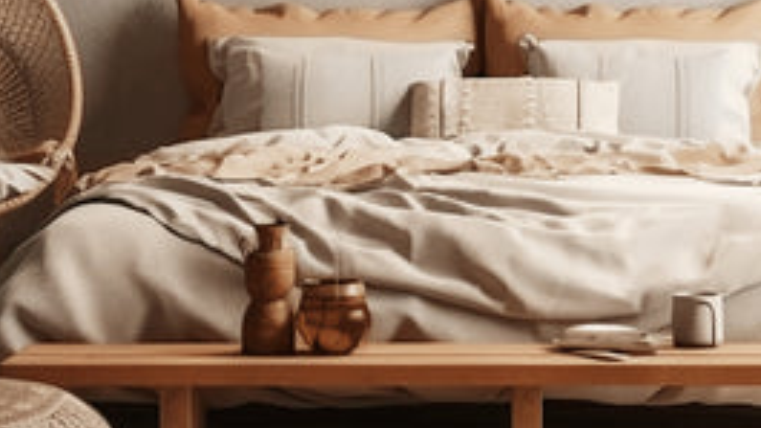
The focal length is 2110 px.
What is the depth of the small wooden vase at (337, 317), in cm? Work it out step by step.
Edge pixels: (332, 278), (332, 355)
Physical size ~ 13.5 cm
Size in the image = 355 - 278 = 77 px
Depth = focal length * physical size / size in the image = 2110 * 13.5 / 77 = 369.9 cm
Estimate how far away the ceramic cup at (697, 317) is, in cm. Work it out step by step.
Edge pixels: (697, 292), (697, 349)
Physical size ~ 10.0 cm
Size in the image = 349 - 292 = 57 px
Depth = focal length * physical size / size in the image = 2110 * 10.0 / 57 = 370.2 cm
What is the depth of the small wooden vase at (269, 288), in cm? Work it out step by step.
Edge pixels: (273, 222), (266, 355)
Physical size ~ 23.7 cm
Size in the image = sqrt((273 - 266)**2 + (355 - 222)**2) = 133 px
Depth = focal length * physical size / size in the image = 2110 * 23.7 / 133 = 376.0 cm
